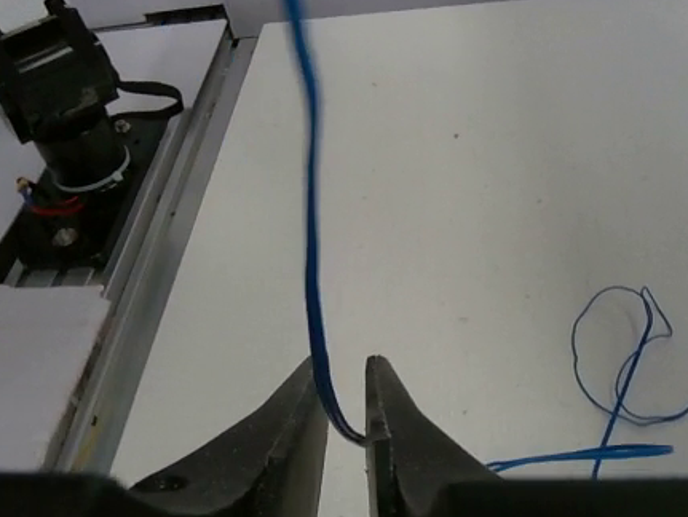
Give me the range from the camera to the spot at pixel 265,425.
A) 27.6 cm B) 9.8 cm C) 16.5 cm D) 46.4 cm
=> B
Which has more distance from the camera: the spot at pixel 545,307 or the spot at pixel 249,452?
A) the spot at pixel 545,307 B) the spot at pixel 249,452
=> A
Which one is farther, camera-wise: the spot at pixel 275,198 or the spot at pixel 479,417?
A) the spot at pixel 479,417 B) the spot at pixel 275,198
=> B
